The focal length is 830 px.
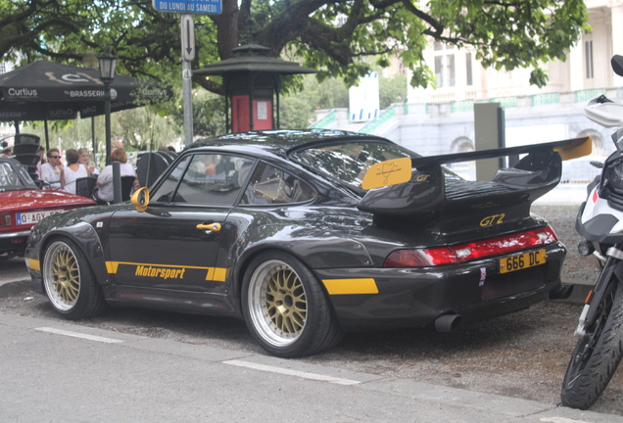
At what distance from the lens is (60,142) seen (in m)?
48.4

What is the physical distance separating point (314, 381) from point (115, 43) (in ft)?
46.0

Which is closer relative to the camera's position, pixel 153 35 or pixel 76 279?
pixel 76 279

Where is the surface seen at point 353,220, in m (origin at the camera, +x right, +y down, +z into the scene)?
(0.25, 0.06, 5.09)

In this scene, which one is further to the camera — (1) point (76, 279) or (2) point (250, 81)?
(2) point (250, 81)

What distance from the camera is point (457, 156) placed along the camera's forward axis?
4715mm

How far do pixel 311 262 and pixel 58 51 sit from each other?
17.3 m

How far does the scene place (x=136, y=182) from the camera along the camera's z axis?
11.4 metres

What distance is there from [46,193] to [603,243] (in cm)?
747

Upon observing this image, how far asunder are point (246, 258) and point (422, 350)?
1.29 meters

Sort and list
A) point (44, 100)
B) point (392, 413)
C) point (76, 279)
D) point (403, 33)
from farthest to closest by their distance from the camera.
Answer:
point (403, 33) > point (44, 100) > point (76, 279) > point (392, 413)

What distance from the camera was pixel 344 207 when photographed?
526 cm

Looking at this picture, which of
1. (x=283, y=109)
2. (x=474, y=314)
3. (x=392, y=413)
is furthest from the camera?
(x=283, y=109)

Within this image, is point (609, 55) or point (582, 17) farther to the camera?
point (609, 55)

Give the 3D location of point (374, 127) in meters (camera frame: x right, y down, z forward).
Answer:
(3.96, -5.24, 52.22)

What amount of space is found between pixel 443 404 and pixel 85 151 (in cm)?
1235

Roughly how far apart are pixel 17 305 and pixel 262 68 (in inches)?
207

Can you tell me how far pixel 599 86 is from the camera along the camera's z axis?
53.3 meters

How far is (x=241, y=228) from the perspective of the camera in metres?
5.51

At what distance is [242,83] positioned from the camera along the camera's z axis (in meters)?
12.4

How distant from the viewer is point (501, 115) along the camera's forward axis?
10648 millimetres

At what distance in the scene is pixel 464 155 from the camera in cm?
475

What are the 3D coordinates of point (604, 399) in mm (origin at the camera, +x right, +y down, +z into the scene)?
(1435, 917, 4078)
